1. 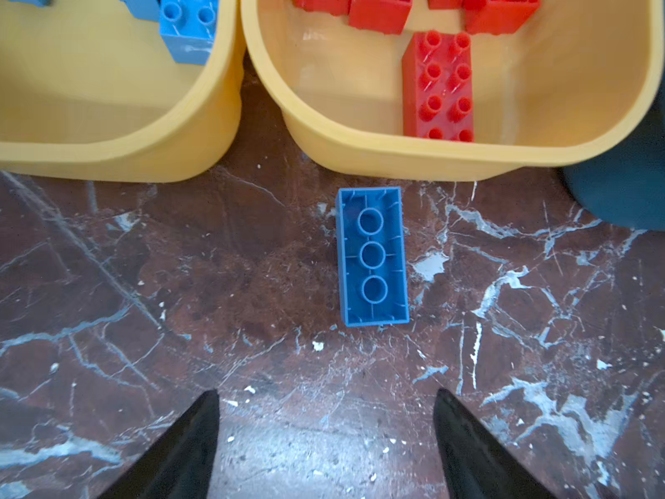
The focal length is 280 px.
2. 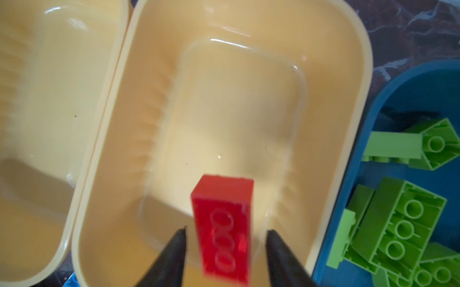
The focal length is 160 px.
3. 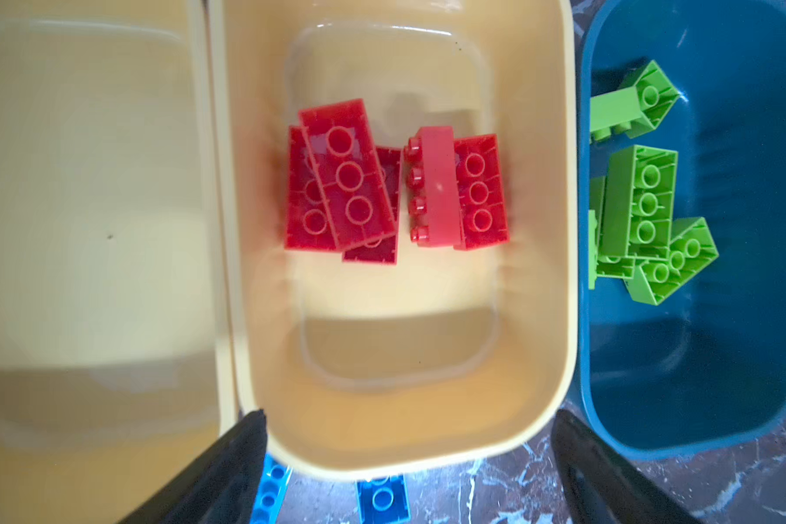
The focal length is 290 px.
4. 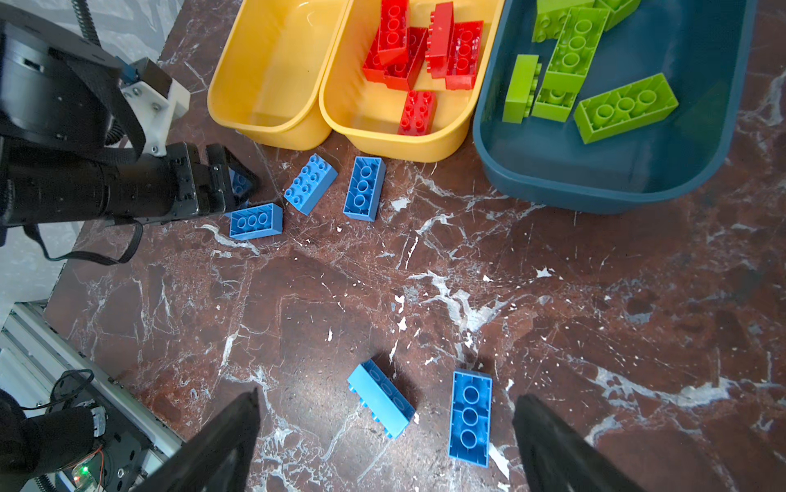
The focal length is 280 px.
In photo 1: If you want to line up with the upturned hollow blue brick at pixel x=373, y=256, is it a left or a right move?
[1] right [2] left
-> [1] right
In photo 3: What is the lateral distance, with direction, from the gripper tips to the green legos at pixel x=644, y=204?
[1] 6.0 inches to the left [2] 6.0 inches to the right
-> [2] 6.0 inches to the right
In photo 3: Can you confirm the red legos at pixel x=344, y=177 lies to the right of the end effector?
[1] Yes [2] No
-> [2] No
